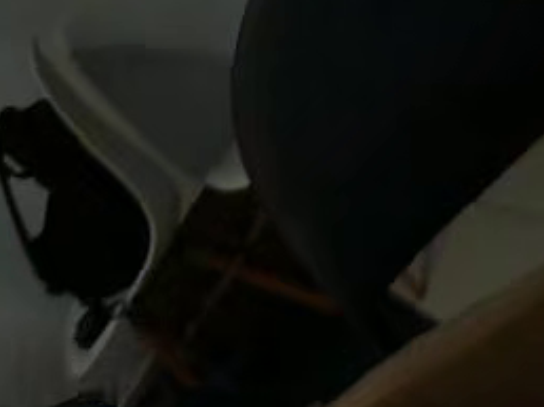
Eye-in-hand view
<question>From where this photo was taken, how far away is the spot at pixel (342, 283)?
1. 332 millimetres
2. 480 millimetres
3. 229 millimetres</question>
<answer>2. 480 millimetres</answer>
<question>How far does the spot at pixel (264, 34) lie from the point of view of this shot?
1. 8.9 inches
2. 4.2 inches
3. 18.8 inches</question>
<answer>3. 18.8 inches</answer>
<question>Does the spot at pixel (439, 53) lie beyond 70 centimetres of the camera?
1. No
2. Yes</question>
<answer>1. No</answer>
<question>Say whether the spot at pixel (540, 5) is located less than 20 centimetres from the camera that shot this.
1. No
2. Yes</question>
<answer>1. No</answer>
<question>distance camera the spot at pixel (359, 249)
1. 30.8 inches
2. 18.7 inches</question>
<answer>2. 18.7 inches</answer>
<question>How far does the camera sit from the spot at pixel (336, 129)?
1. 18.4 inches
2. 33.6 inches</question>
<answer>1. 18.4 inches</answer>
